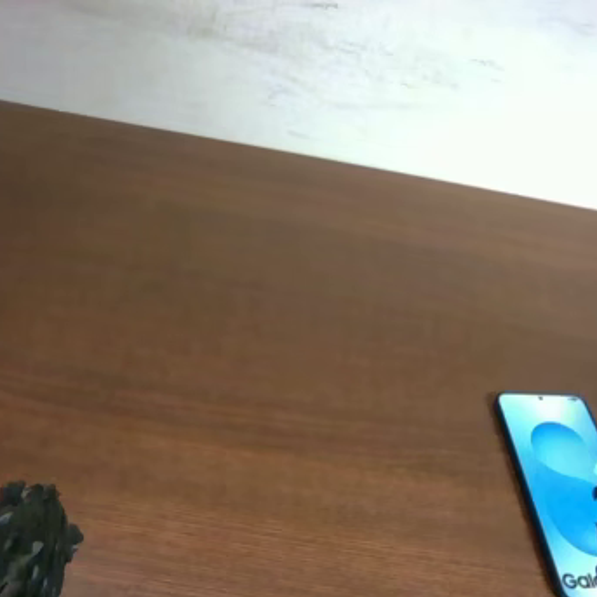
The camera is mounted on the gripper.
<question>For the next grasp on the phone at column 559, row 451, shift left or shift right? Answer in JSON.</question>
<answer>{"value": "right"}</answer>
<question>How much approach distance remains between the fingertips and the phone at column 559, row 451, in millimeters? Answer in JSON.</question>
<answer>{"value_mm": 252}</answer>
